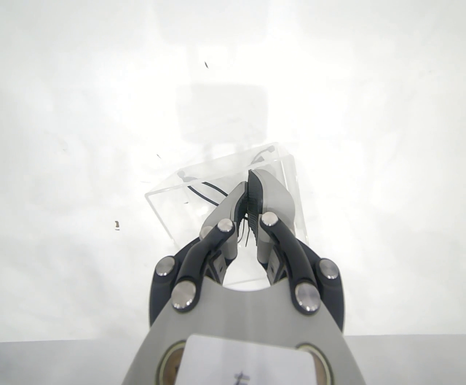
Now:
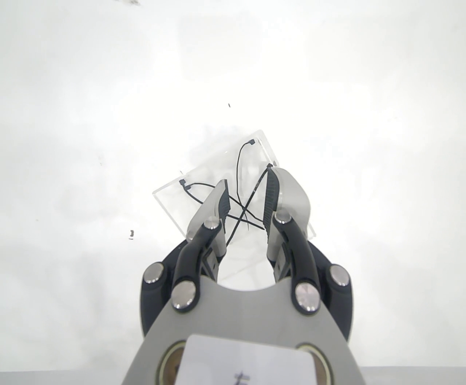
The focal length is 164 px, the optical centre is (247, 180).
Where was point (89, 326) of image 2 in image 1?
[95, 308]
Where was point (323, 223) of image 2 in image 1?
[328, 205]
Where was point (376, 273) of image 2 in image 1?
[385, 254]
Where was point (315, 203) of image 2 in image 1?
[320, 184]
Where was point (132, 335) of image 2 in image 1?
[138, 314]
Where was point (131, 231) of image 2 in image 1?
[116, 222]
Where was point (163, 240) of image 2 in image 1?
[151, 229]
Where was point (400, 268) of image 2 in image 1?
[411, 248]
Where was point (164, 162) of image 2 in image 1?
[135, 142]
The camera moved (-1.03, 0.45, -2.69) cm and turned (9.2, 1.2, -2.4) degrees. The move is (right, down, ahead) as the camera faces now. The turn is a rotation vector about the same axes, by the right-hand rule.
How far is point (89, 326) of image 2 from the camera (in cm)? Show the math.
Match in image 1: (95, 308)
Lens distortion: small
Without the rotation = (95, 308) rotated by (-9.2, -1.2, 2.4) degrees = (57, 352)
Parallax in x = 57 - 89 = -32 px
Pixels from centre = 57 - 247 = -190 px
Depth = (focal length · move right - pixels from centre · move ahead) / parallax = (164 · (-1.03) - (-190) · (-2.69)) / (-32) = (-168.92 - 511.1) / (-32) = -680.02 / (-32) = 21.3 cm
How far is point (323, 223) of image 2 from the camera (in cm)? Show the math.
Match in image 1: (328, 205)
Lens distortion: small
Without the rotation = (328, 205) rotated by (-9.2, -1.2, 2.4) degrees = (325, 236)
Parallax in y = 236 - 223 = 13 px
Pixels from centre = 236 - 180 = 56 px
Depth = (focal length · move down - pixels from centre · move ahead) / parallax = (164 · 0.45 - 56 · (-2.69)) / 13 = (73.8 - (-150.64)) / 13 = 224.44 / 13 = 17.3 cm
